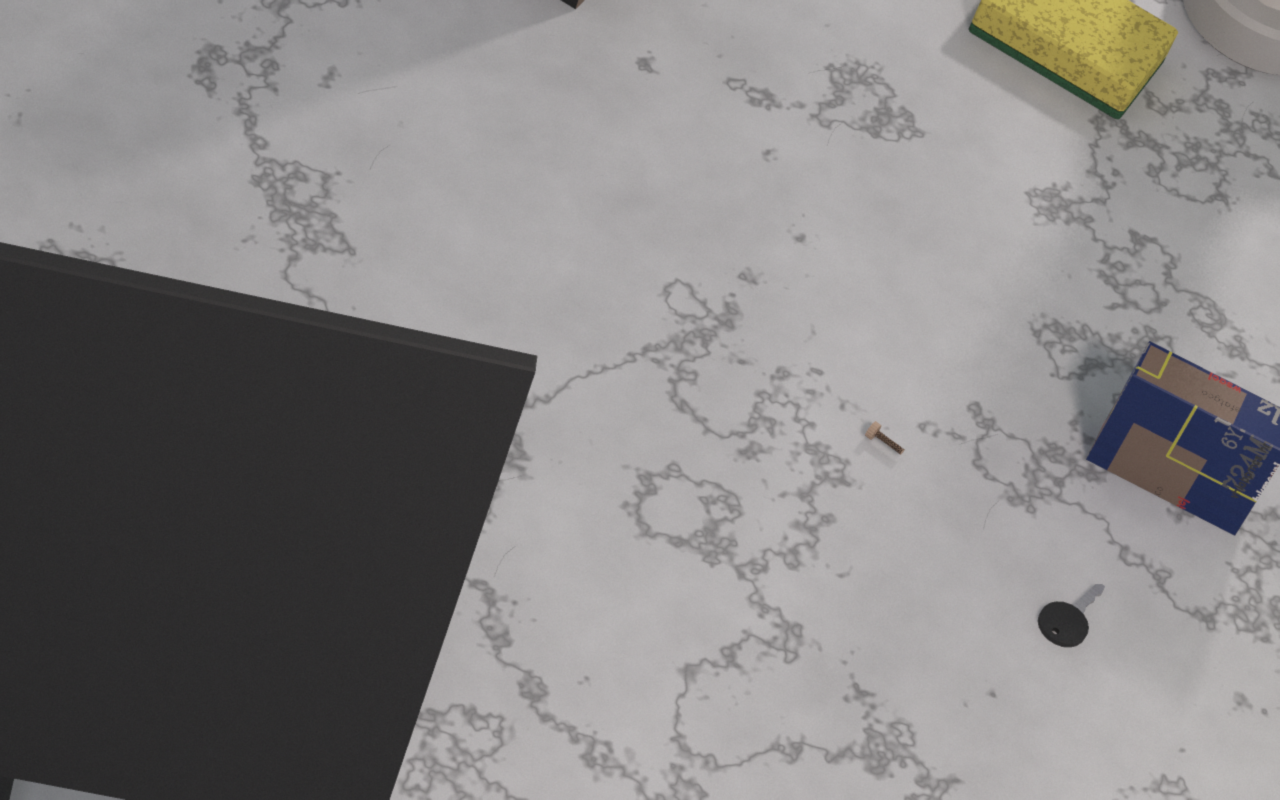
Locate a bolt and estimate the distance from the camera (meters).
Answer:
(882,437), 1.790 meters

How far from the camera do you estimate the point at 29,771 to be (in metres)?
1.449

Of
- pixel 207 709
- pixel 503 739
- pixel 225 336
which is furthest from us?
pixel 503 739

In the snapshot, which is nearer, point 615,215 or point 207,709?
point 207,709

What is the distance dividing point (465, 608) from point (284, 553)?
1.156ft

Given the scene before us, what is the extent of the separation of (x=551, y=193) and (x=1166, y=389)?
1.142 feet

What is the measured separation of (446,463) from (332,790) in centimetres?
23.1

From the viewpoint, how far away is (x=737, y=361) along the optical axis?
1.807m

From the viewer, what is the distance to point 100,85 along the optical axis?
71.73 inches

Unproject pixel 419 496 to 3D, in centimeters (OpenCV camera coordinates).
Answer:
(-8.3, 3.6, 128.6)

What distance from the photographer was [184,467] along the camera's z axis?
4.208ft

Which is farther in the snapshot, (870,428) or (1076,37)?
(1076,37)

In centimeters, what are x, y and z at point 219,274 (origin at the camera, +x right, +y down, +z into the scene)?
(-21.7, -6.5, 176.0)

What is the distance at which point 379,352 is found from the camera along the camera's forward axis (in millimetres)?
1224

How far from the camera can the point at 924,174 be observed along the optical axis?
75.94 inches

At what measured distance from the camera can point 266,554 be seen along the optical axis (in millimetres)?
1320

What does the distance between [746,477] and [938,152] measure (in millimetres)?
282

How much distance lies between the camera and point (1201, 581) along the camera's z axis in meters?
1.789

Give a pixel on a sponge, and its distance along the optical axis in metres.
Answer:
[1080, 45], 1.986 metres
